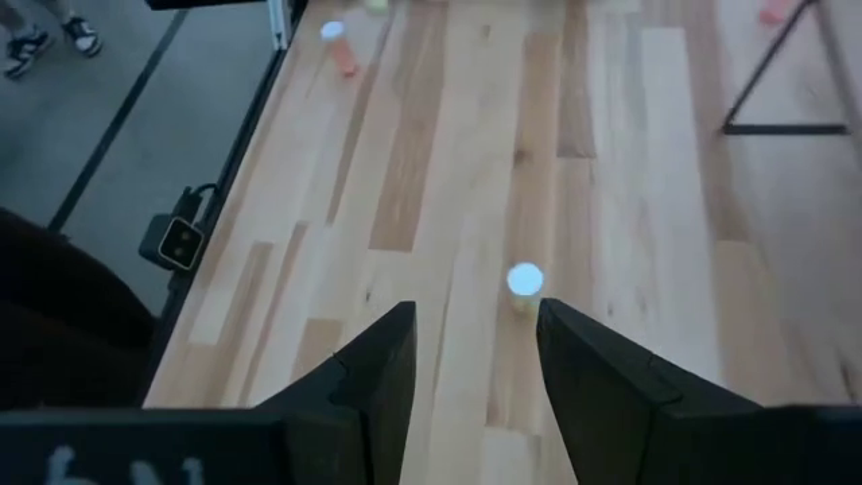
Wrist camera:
Looking at this frame, how far are the fingertips from the white cap at (525, 278) in m? Round it.
Answer:
0.22
